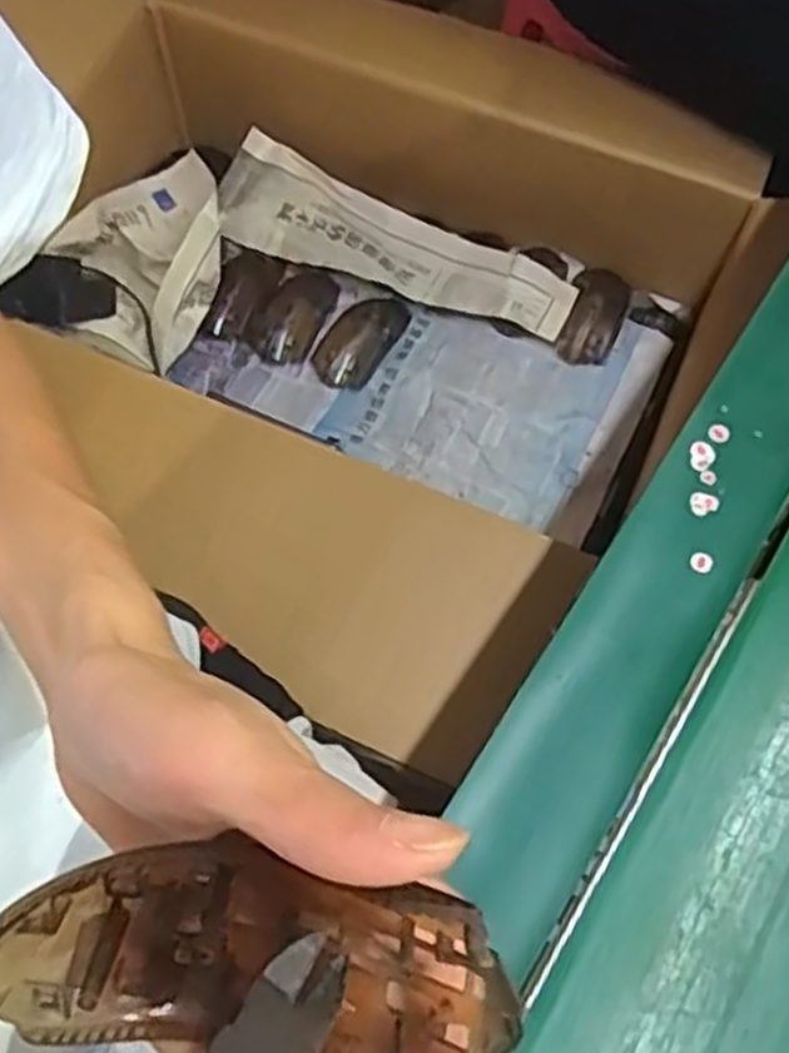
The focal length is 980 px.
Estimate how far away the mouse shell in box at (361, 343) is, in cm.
91.6
